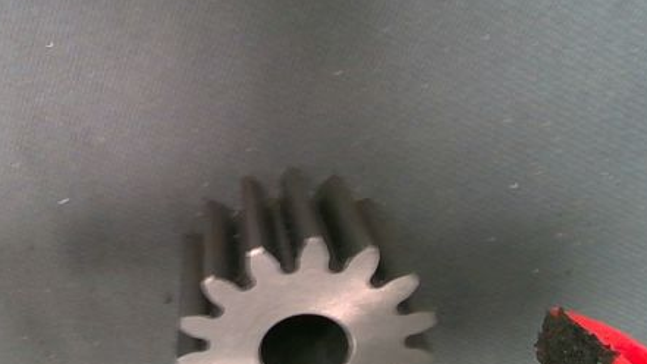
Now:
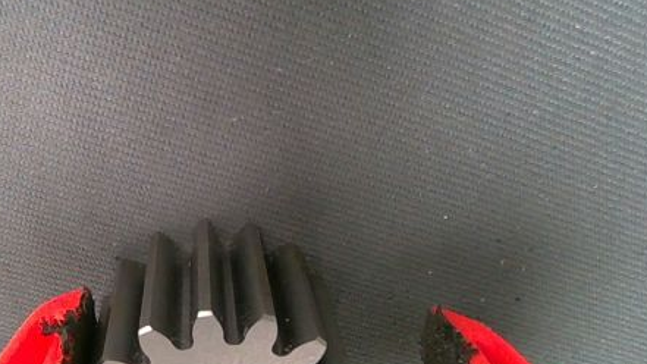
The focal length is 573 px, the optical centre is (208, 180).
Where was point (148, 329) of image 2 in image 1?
[258, 252]
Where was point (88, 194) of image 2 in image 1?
[189, 133]
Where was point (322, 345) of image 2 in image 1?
[414, 281]
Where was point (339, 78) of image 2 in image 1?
[439, 43]
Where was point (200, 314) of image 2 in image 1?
[307, 241]
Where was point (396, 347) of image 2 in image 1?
[449, 310]
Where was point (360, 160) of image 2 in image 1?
[445, 124]
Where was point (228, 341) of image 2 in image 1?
[329, 269]
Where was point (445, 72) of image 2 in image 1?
[535, 47]
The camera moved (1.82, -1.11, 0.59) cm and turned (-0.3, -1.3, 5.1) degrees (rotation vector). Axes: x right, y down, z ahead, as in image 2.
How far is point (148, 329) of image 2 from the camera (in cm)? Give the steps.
In image 1: (258, 252)
Lens distortion: small
Corrected for the turn = (258, 252) rotated by (0.3, 1.3, -5.1) degrees = (277, 244)
Disparity in x = 277 - 148 = 129 px
Pixels from centre = 277 - 208 = 69 px
Depth = (focal length * move right - pixels from centre * move ahead) / disparity = (573 * 1.82 - 69 * 0.59) / 129 = (1042.86 - 40.71) / 129 = 1002.15 / 129 = 7.8 cm
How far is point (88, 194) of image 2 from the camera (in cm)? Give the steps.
In image 1: (189, 133)
Lens distortion: small
Corrected for the turn = (189, 133) rotated by (0.3, 1.3, -5.1) degrees = (198, 131)
Disparity in x = 198 - 88 = 110 px
Pixels from centre = 198 - 208 = -10 px
Depth = (focal length * move right - pixels from centre * move ahead) / disparity = (573 * 1.82 - (-10) * 0.59) / 110 = (1042.86 - (-5.9)) / 110 = 1048.76 / 110 = 9.5 cm
